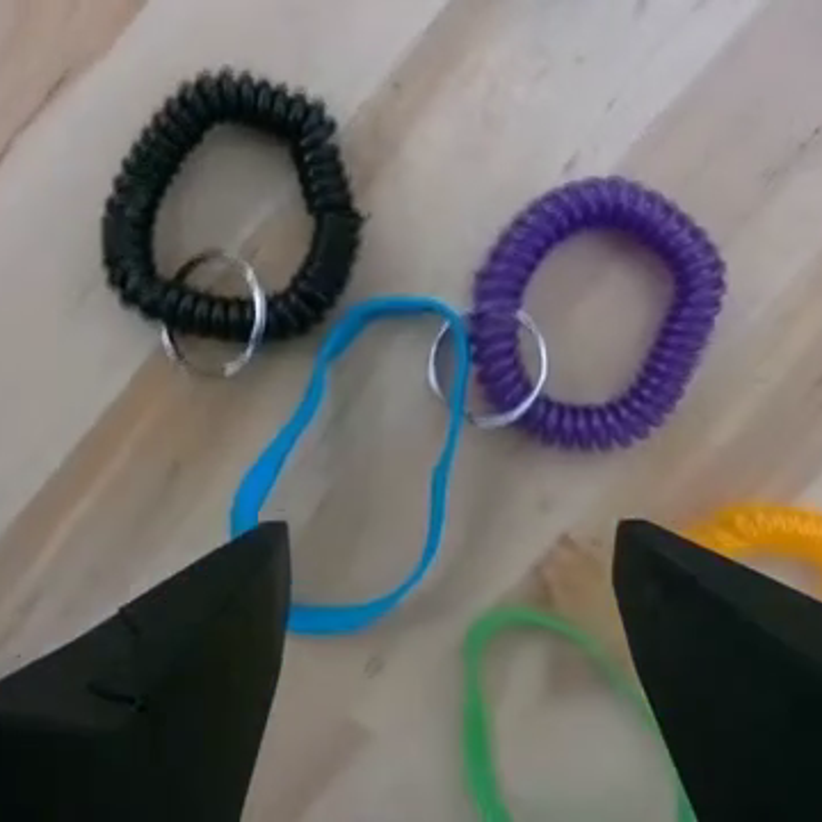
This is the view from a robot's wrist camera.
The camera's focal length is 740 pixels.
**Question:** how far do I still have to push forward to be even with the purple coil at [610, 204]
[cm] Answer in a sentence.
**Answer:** The forward offset of the purple coil at [610, 204] from the gripper's fingertips along the gripper's axis is 5.2 cm.

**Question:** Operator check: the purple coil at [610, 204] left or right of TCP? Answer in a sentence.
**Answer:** To reach the purple coil at [610, 204], the hand has to go right.

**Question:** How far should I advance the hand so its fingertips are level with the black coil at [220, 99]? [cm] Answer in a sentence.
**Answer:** To be level with the black coil at [220, 99], the gripper must still advance 5.0 cm.

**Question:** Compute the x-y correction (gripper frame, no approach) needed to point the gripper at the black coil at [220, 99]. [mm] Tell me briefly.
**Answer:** Go 42 mm left and 64 mm up.

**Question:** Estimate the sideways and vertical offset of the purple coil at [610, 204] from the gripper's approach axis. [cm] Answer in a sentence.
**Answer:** It's 3.2 cm right and 4.5 cm up in the gripper's frame.

